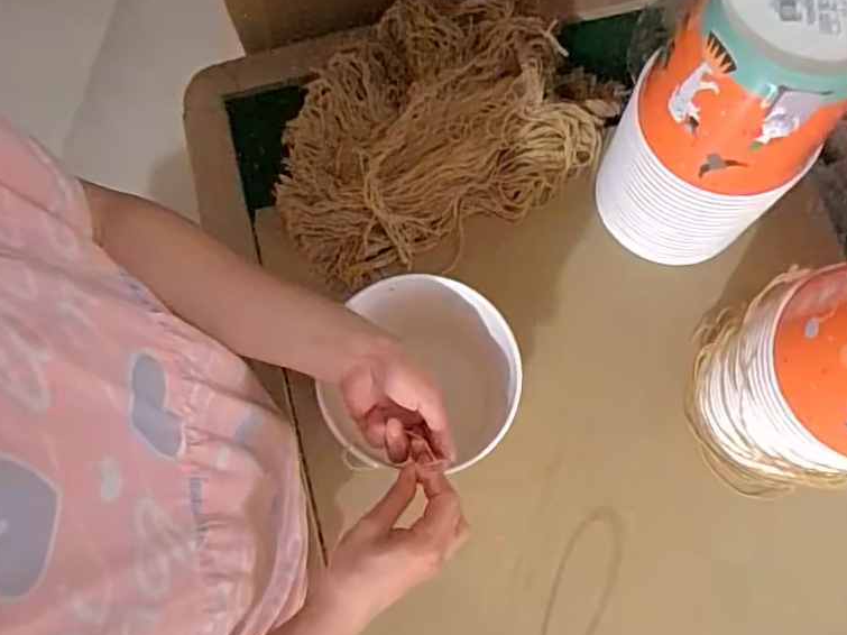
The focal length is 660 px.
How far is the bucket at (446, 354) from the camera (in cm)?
59.0
